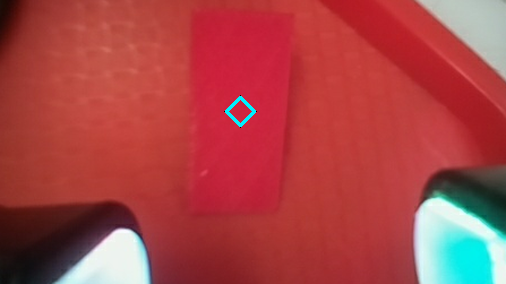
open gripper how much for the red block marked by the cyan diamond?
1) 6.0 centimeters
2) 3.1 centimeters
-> 2)
